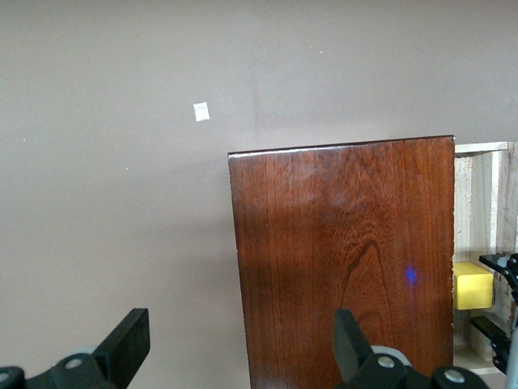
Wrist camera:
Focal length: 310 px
**Question:** how far from the drawer at column 483, row 203 are the gripper tips right now
A. 16.4 inches
B. 4.7 inches
C. 30.4 inches
D. 8.8 inches
**Answer:** A

